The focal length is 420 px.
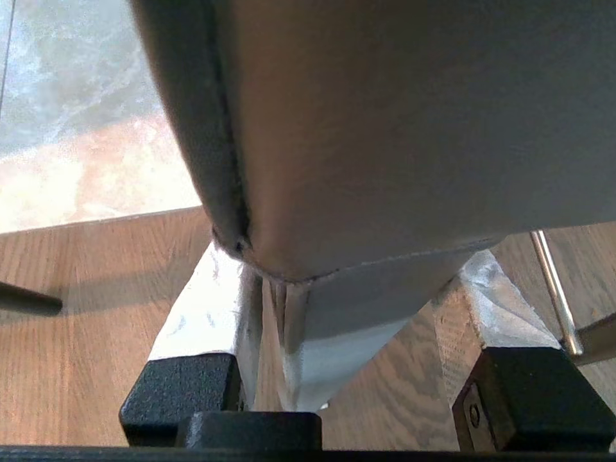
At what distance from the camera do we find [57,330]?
557 mm

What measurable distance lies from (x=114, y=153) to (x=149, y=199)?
106mm

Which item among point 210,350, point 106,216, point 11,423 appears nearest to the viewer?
point 210,350

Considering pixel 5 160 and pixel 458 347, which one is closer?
pixel 458 347

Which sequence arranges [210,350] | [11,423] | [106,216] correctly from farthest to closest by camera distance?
1. [106,216]
2. [11,423]
3. [210,350]

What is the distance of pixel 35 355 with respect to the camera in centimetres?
54.1

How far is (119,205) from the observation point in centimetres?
63.8

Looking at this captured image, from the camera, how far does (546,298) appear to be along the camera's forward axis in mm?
621

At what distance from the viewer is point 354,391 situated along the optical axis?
0.562 meters

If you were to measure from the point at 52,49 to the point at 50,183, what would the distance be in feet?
0.947

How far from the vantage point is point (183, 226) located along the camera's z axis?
0.633 m

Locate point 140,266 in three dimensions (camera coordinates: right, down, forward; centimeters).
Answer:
(-24.5, 5.2, 60.3)

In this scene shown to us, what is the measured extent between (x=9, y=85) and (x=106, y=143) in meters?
0.217

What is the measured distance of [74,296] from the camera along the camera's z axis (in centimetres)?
57.7

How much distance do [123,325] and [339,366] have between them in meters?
0.501

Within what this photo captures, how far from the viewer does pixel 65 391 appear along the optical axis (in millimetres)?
527

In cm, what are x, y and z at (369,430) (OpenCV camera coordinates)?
(8.2, 26.5, 54.5)

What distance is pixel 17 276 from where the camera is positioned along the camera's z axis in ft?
1.906

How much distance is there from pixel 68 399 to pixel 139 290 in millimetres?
160

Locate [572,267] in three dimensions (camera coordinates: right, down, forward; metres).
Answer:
(0.427, 0.060, 0.667)

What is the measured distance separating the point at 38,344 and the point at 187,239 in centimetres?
24.1

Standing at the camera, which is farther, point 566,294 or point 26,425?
point 566,294

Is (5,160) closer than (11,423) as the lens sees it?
No
